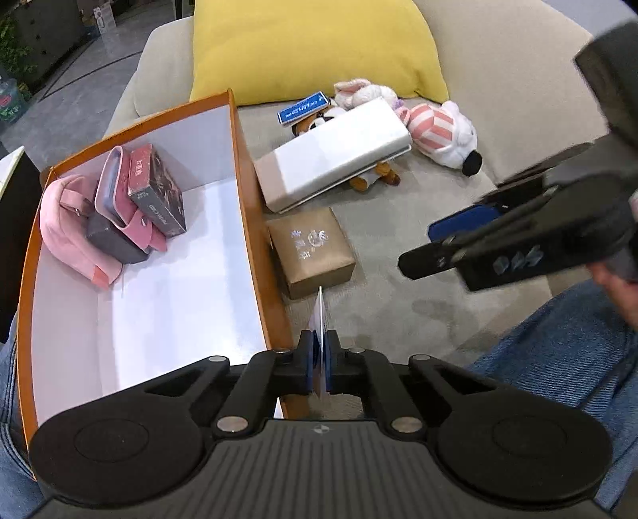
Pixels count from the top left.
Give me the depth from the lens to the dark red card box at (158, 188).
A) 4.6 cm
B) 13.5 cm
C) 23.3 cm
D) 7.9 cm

C)

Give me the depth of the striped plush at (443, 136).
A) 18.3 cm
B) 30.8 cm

B)

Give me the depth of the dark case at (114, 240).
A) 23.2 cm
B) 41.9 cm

A)

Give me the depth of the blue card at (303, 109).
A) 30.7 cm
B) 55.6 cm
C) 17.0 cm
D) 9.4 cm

A)

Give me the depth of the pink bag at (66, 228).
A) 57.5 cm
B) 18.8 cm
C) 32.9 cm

B)

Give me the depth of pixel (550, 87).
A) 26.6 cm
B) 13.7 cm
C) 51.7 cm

A)

